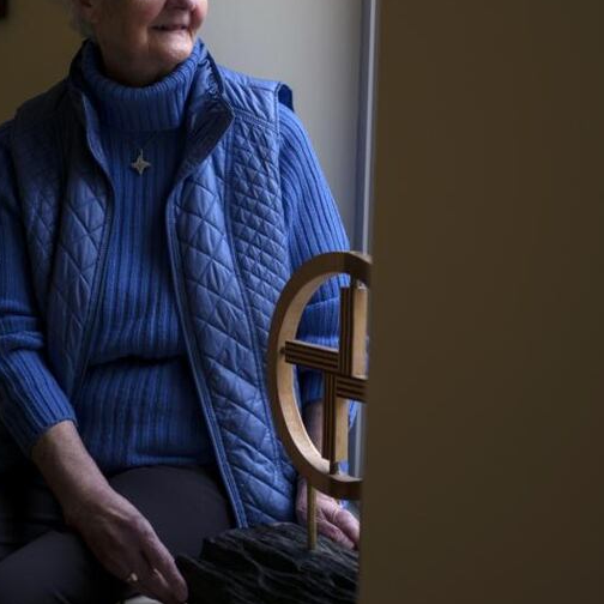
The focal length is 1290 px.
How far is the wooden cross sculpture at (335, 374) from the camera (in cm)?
155.6
